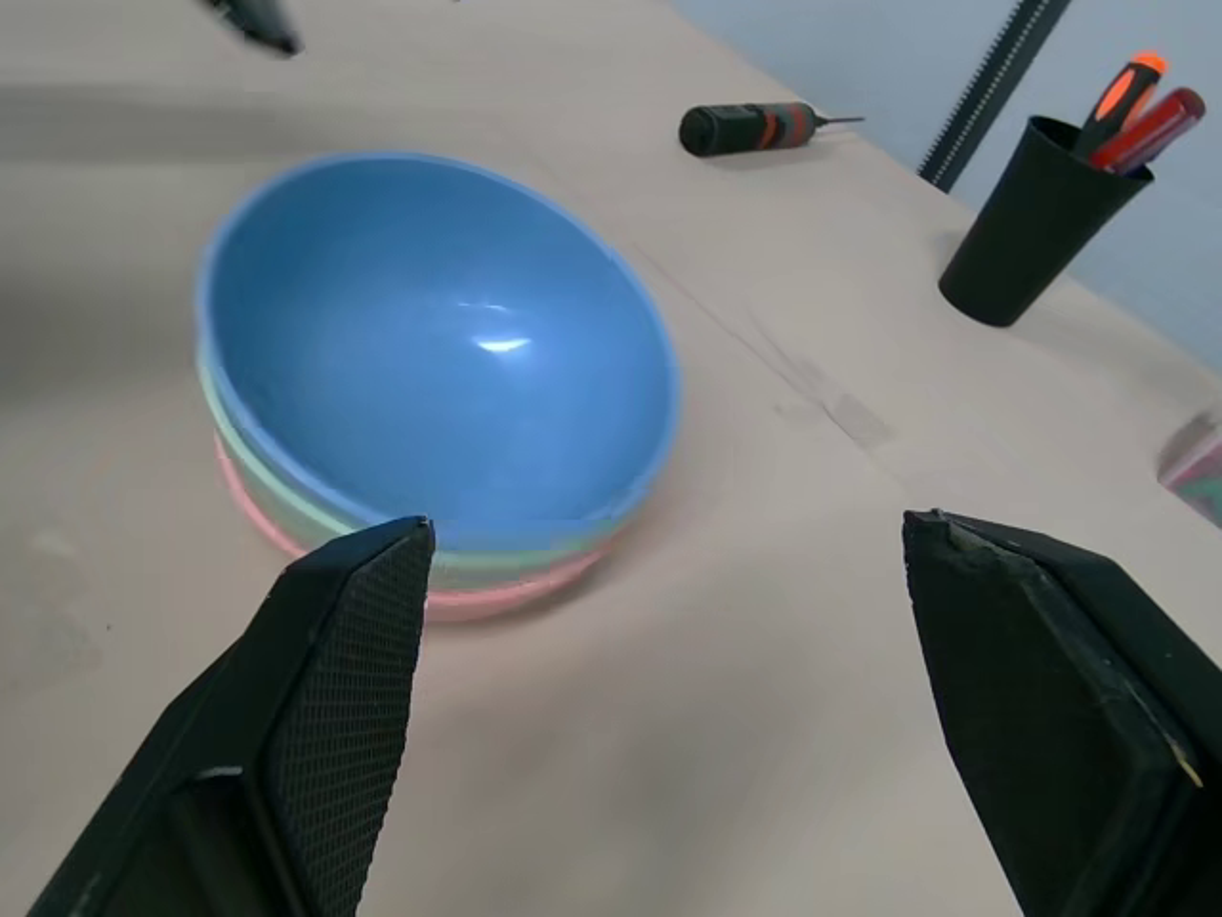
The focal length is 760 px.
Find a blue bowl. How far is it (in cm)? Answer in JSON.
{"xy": [426, 342], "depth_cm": 29.6}
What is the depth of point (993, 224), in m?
0.49
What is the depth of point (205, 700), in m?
0.06
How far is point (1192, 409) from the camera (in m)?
0.54
